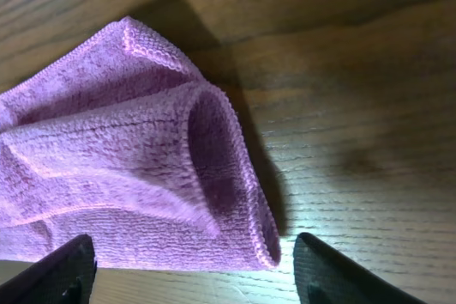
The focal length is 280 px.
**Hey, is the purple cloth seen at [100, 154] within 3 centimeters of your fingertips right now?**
no

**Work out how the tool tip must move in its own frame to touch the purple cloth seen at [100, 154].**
left 3.8 centimeters; up 2.1 centimeters; forward 3.6 centimeters

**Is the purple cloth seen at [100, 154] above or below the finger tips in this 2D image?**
above

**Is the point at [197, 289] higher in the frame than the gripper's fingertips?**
no

